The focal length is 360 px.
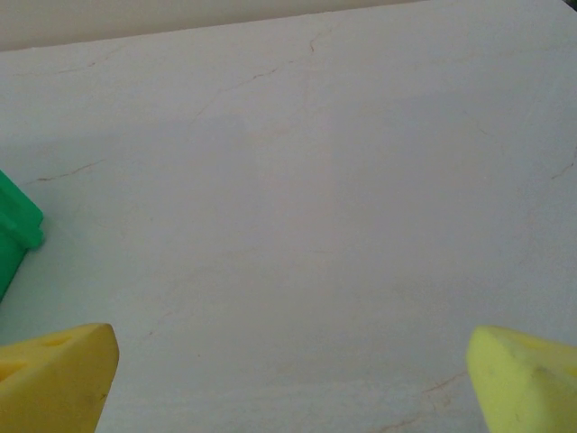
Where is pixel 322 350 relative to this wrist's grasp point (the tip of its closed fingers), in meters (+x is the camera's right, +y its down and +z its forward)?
(0.015, 0.026, 0.065)

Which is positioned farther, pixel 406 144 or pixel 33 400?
pixel 406 144

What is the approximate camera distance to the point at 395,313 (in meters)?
0.166

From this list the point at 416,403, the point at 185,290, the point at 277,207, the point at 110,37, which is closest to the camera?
the point at 416,403

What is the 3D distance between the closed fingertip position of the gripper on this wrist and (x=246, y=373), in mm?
74

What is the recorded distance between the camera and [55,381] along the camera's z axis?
7.2 centimetres

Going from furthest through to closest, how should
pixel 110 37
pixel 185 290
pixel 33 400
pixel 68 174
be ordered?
pixel 110 37 → pixel 68 174 → pixel 185 290 → pixel 33 400

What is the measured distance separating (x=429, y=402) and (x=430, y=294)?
48mm

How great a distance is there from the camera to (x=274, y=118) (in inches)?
10.64

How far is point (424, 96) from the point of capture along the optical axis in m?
0.266

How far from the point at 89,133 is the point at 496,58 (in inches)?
13.37

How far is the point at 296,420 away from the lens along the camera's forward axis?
14.3cm

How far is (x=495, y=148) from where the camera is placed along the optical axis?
0.736ft

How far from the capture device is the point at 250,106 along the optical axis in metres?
0.284

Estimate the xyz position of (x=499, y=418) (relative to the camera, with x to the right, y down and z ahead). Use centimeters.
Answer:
(4.9, 4.7, 8.1)

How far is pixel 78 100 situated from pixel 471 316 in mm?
354

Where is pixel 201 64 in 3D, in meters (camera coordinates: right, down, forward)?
(-0.082, -0.146, 0.338)

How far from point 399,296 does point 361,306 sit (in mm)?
19

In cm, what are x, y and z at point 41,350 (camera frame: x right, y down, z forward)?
(-5.2, 2.9, 7.5)

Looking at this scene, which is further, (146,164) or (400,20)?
(400,20)

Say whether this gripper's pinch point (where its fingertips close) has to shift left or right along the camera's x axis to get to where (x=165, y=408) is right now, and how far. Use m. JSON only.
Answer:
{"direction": "left", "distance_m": 0.054}

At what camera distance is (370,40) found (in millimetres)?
328

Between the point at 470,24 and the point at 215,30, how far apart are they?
0.841ft

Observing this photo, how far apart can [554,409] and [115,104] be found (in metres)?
0.345

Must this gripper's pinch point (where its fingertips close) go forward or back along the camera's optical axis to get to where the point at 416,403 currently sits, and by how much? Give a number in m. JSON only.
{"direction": "forward", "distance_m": 0.047}

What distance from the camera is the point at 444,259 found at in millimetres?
180

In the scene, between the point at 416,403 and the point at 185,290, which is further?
the point at 185,290
